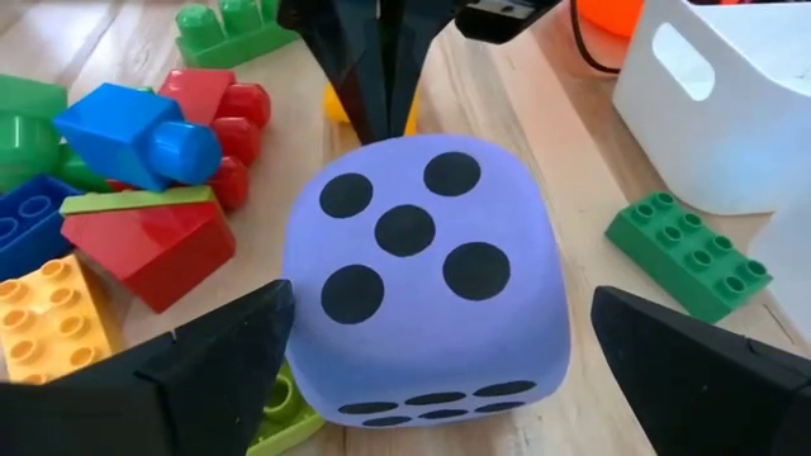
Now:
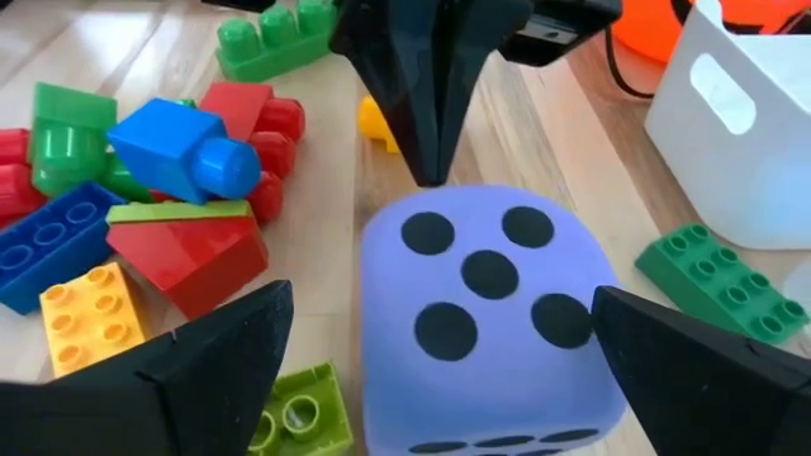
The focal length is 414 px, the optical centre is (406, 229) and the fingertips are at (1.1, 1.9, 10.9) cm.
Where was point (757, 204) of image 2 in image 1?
[719, 169]
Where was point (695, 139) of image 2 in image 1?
[659, 110]
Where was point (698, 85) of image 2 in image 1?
[660, 55]
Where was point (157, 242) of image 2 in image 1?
[115, 232]
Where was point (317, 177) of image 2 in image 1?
[285, 164]
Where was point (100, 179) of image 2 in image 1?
[55, 171]
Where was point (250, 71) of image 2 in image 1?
[212, 58]
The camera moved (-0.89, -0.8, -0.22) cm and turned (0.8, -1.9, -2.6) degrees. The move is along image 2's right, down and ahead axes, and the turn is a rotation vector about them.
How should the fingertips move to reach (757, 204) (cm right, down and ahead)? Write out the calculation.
Match in image 1: (719, 169)
Lens distortion: small
Without the rotation = (719, 169) rotated by (-0.8, 1.9, 2.6) degrees = (743, 188)
Shift in y = 188 − 204 = -16 px
Pixels from centre = 188 − 229 = -41 px
Depth = (focal length × move down − pixels from centre × move ahead) / shift = (414 × (-0.8) − (-41) × (-0.22)) / (-16) = (-331.2 − 9.02) / (-16) = -340.22 / (-16) = 21.3 cm
Right of the camera ≈ 18.3 cm
Down from the camera ≈ -1.3 cm
Offset = (right, down, depth) − fingertips = (18.3, -1.3, 21.3) − (1.1, 1.9, 10.9) = (17.2, -3.2, 10.4) cm
Between the fingers? no
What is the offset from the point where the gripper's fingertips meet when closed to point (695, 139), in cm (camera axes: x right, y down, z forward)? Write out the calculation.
Match in image 1: (659, 110)
Lens distortion: small
Without the rotation = (659, 110) rotated by (-0.8, 1.9, 2.6) degrees = (682, 126)
Shift in x = 682 − 695 = -13 px
Pixels from centre = 682 − 406 = 276 px
Depth = (focal length × move right − pixels from centre × move ahead) / shift = (414 × (-0.89) − 276 × (-0.22)) / (-13) = (-368.46 − (-60.72)) / (-13) = -307.74 / (-13) = 23.7 cm
Right of the camera ≈ 16.8 cm
Down from the camera ≈ -5.2 cm
Offset = (right, down, depth) − fingertips = (16.8, -5.2, 23.7) − (1.1, 1.9, 10.9) = (15.7, -7.1, 12.8) cm
Between the fingers? no
